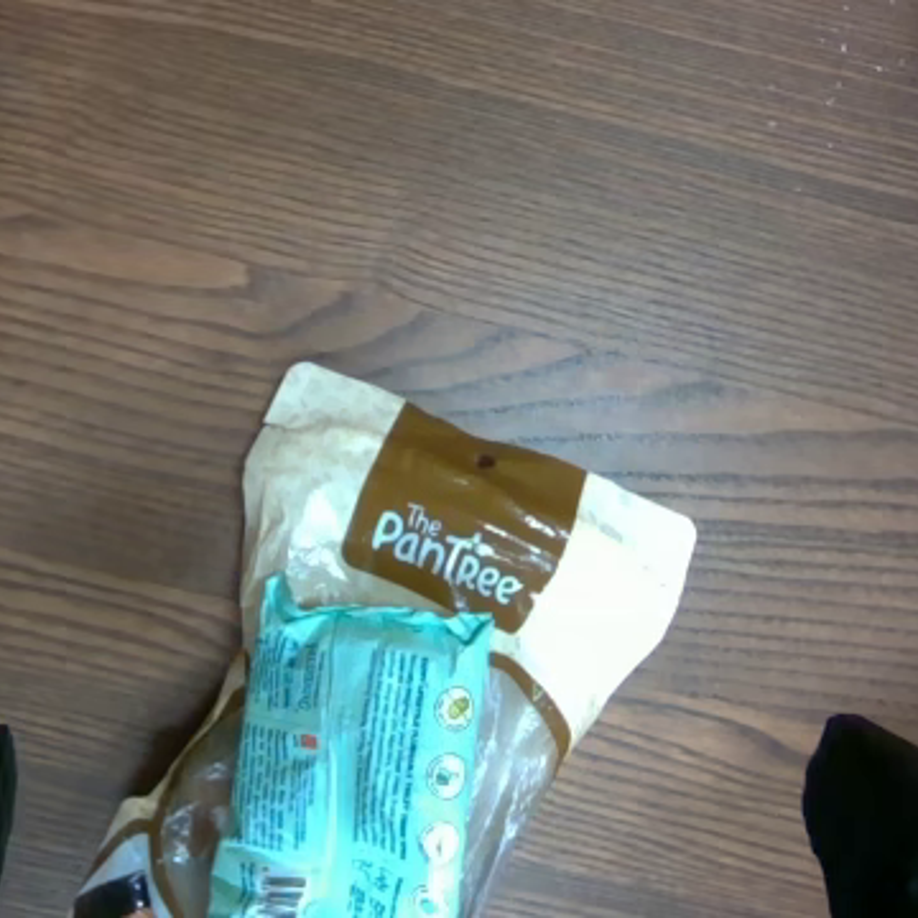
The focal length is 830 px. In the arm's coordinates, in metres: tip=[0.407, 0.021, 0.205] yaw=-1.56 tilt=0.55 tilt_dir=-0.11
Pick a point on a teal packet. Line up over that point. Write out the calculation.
Teal packet: pixel (345, 842)
Going straight down, the gripper lands at: (351, 621)
Gap right in the image ≈ -0.001 m
Gap up in the image ≈ -0.065 m
Image right, in the arm's axes = (cos(yaw), sin(yaw)) = (cos(-1.56), sin(-1.56)) = (0.011, -1.000)
Image up, in the arm's axes = (-sin(yaw), cos(yaw)) = (1.000, 0.011)
Move = gap right * image right + gap up * image up = -0.001 * (0.011, -1.000) + (-0.065) * (1.000, 0.011) = (-0.065, 0.000) m
Goal = tip + move = (0.407, 0.021) + (-0.065, 0.000) = (0.342, 0.021) m
Distance to move = sqrt((-0.065)^2 + 0.000^2) = 0.065 m
Lined up before moving (within 0.02 m)? 0.065 >= 0.02, so no
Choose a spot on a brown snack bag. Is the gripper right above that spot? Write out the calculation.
Brown snack bag: pixel (411, 513)
Going straight down, the gripper lands at: (351, 621)
Gap right in the image ≈ 0.019 m
Gap up in the image ≈ 0.033 m
Image right, in the arm's axes = (cos(yaw), sin(yaw)) = (cos(-1.56), sin(-1.56)) = (0.011, -1.000)
Image up, in the arm's axes = (-sin(yaw), cos(yaw)) = (1.000, 0.011)
Move = gap right * image right + gap up * image up = 0.019 * (0.011, -1.000) + 0.033 * (1.000, 0.011) = (0.033, -0.019) m
Goal = tip + move = (0.407, 0.021) + (0.033, -0.019) = (0.440, 0.002) m
Distance to move = sqrt(0.033^2 + (-0.019)^2) = 0.038 m
Lined up (within 0.02 m)? 0.038 >= 0.02, so no
